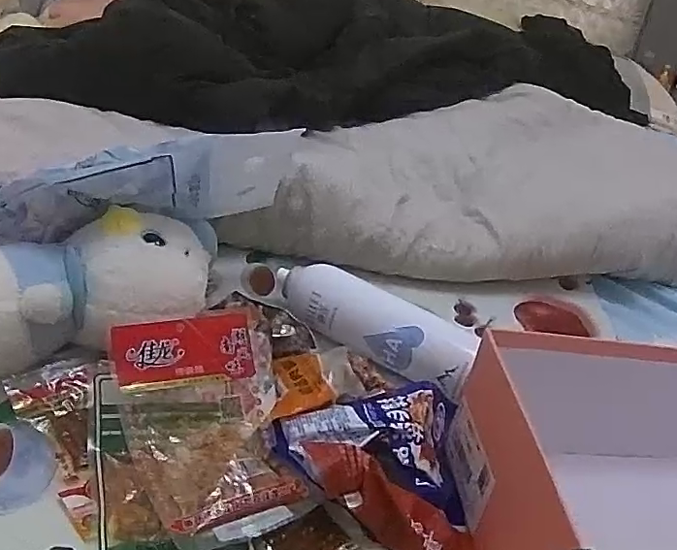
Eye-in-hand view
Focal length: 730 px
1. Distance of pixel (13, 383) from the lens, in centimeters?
Pixel (13, 383) sits about 49.7 cm away.
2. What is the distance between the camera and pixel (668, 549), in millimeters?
I'd estimate 494 mm.
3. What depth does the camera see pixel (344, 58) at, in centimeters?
95.6 cm from the camera.
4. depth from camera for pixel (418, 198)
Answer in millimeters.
The camera is 790 mm from pixel (418, 198).
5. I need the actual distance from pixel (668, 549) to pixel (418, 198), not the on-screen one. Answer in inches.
Straight line: 17.7 in.
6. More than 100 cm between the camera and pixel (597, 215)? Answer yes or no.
No.
